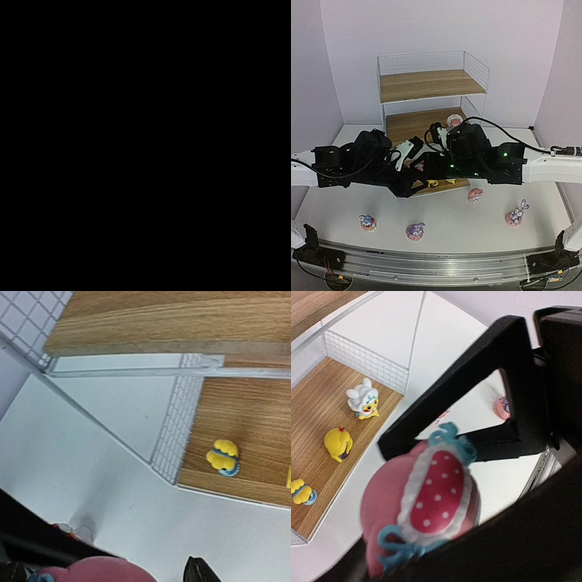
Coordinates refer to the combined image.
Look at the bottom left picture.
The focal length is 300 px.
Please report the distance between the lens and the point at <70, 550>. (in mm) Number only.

108

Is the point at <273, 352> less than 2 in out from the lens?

no

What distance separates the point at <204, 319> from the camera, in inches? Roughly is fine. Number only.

4

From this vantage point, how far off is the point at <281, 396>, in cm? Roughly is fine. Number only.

33

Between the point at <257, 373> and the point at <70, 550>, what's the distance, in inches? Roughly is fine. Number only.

4

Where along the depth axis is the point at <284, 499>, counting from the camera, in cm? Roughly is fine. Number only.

29

